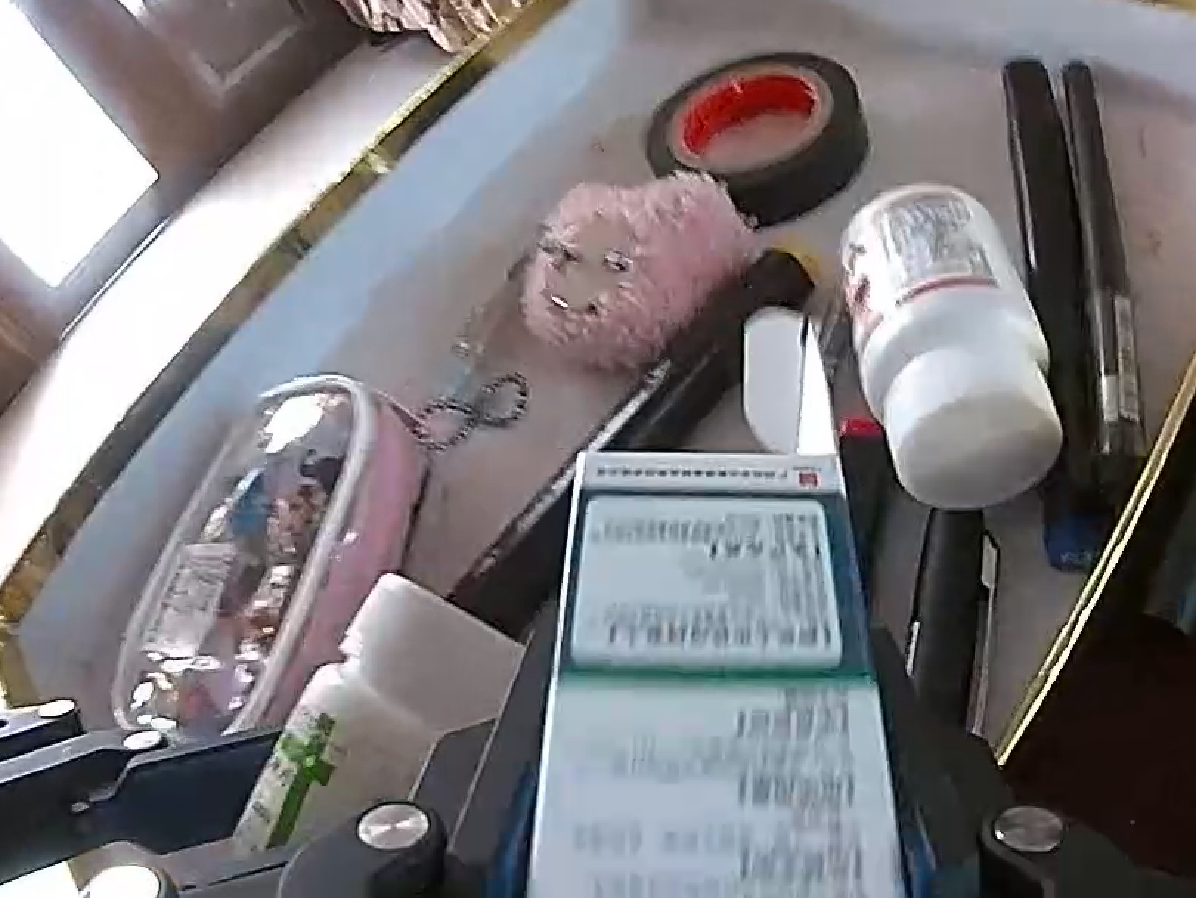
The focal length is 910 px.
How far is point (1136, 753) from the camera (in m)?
0.137
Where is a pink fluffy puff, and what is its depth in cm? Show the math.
Position in the image: (623, 263)
Edges: (543, 339), (709, 179)
Size in pixels = sqrt((709 - 543)^2 + (339 - 179)^2) = 231 px
Actual size ≈ 5.4 cm
Depth = focal length * actual size / size in pixels = 910 * 5.4 / 231 = 21.3 cm
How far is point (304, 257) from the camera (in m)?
0.240
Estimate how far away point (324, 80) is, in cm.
247.3
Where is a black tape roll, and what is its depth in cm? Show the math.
Position in the image: (812, 90)
Edges: (658, 175), (859, 108)
Size in pixels = sqrt((859 - 658)^2 + (175 - 108)^2) = 212 px
Actual size ≈ 5.6 cm
Depth = focal length * actual size / size in pixels = 910 * 5.6 / 212 = 24.0 cm
